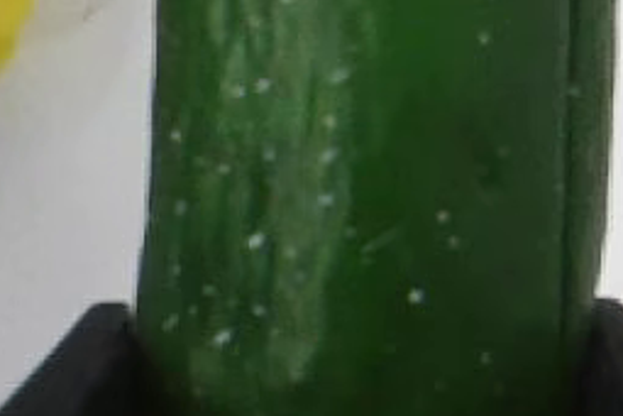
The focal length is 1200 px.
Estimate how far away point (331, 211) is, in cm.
9.7
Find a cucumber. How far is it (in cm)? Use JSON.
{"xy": [382, 104], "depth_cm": 9.7}
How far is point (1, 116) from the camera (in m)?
0.245
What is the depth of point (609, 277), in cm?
23.8
